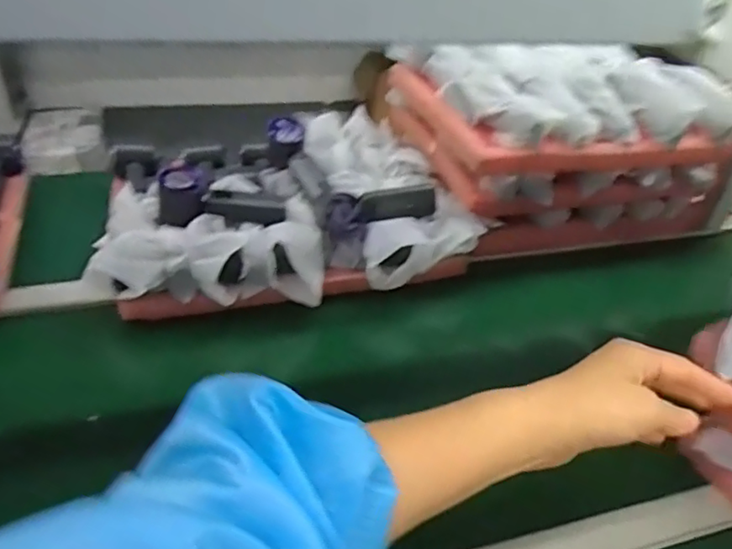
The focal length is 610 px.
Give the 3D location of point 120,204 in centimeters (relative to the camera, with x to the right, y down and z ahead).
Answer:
(-30.3, -8.5, 77.1)

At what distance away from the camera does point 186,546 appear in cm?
21.2

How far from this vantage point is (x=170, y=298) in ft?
2.255

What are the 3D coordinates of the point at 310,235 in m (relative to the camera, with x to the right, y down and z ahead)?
(-0.065, -0.045, 0.728)

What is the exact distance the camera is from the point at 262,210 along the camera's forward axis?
0.760 metres

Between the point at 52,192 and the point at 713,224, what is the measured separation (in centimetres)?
105.6

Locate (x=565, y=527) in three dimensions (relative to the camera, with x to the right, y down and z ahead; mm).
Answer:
(175, 222, 515)

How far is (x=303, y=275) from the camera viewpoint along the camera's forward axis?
2.342ft

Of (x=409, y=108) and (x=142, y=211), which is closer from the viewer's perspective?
(x=142, y=211)

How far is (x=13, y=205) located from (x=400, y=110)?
629mm

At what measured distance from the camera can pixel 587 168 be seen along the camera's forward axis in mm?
844

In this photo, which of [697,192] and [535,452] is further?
[697,192]

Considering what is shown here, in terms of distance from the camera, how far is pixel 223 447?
0.816ft

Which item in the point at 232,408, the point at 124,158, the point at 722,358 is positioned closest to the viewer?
the point at 232,408

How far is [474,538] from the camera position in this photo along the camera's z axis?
1.613ft

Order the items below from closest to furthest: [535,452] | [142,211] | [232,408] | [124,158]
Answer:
1. [232,408]
2. [535,452]
3. [142,211]
4. [124,158]

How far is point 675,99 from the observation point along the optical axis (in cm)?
83.3

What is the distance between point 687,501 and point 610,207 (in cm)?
48.9

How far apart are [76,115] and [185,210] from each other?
2066 millimetres

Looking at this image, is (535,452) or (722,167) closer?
(535,452)

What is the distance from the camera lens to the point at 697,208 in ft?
3.201

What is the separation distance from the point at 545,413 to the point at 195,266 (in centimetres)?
47.4
